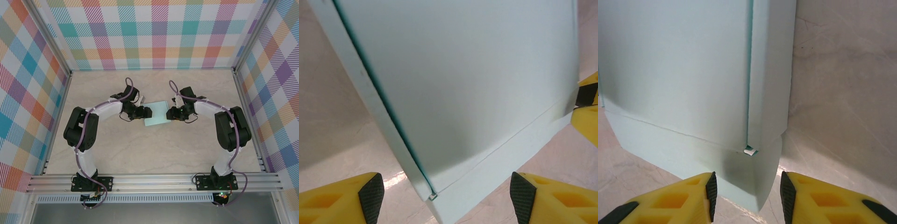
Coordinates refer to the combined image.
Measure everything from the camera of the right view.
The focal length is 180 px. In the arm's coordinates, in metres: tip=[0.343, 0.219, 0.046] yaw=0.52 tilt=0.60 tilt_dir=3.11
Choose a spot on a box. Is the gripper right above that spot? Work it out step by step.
Box: pixel (677, 74)
Going straight down, the gripper lands at: (748, 181)
Error right in the picture: about -0.040 m
Error up in the picture: about 0.054 m
Picture right, in the arm's axes = (cos(yaw), sin(yaw)) = (cos(0.52), sin(0.52)) = (0.868, 0.497)
Picture up, in the arm's axes = (-sin(yaw), cos(yaw)) = (-0.497, 0.868)
Move = error right * picture right + error up * picture up = -0.040 * (0.868, 0.497) + 0.054 * (-0.497, 0.868) = (-0.062, 0.027) m
New position = tip + move = (0.343, 0.219) + (-0.062, 0.027) = (0.281, 0.246) m
Length of the move = sqrt((-0.062)^2 + 0.027^2) = 0.068 m
Lined up (within 0.02 m)? 0.068 >= 0.02, so no
